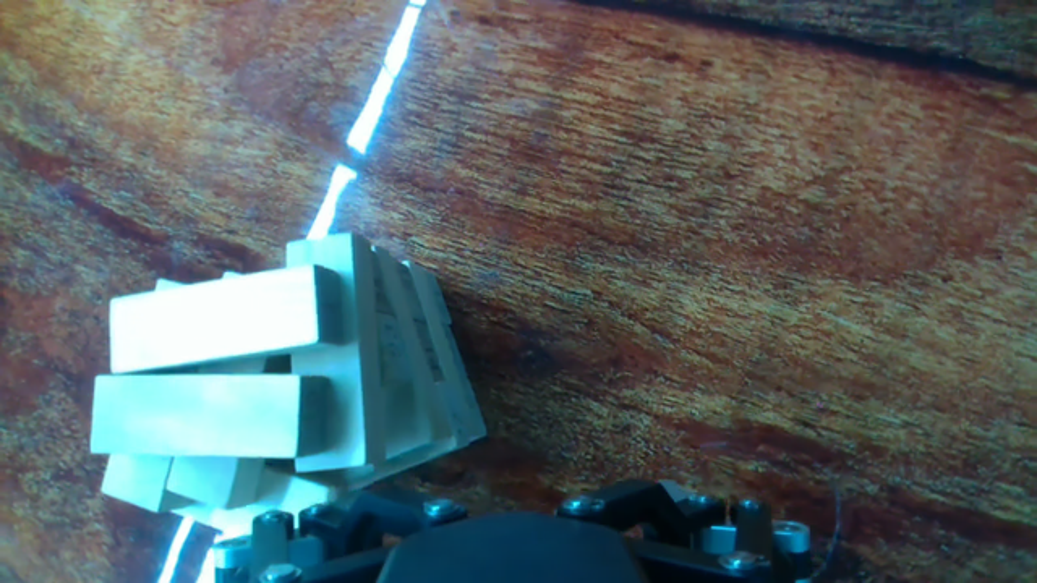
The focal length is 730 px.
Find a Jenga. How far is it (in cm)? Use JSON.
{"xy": [277, 389], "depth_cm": 22.2}
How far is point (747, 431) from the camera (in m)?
0.279
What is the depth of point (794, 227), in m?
0.287
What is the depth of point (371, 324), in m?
0.244
